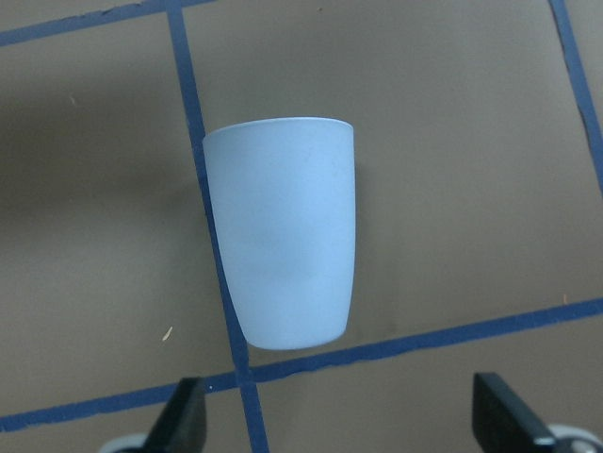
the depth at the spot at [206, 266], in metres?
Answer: 0.264 metres from the camera.
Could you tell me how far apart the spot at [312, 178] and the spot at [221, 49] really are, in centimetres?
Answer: Best guess: 12.9 centimetres.
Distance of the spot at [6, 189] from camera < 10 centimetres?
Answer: No.
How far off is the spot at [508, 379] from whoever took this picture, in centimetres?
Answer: Around 25.6 centimetres.
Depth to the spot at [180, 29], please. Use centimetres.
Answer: 27.8 centimetres from the camera.
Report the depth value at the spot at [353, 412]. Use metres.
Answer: About 0.255 metres.
